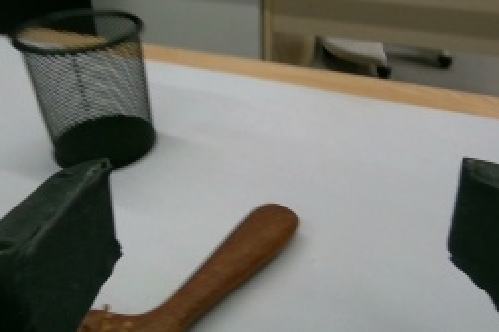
**If the image were wrongly displayed as its mirror image, which way would one look from the handle to find the cup, right or left?**
right

**After rotating the frame by 180°, which direction from the handle, right or left, would you look to find the cup?**
right

**With scissors working down from the picture's top, which of the cup or the handle do they reach first?**
the cup

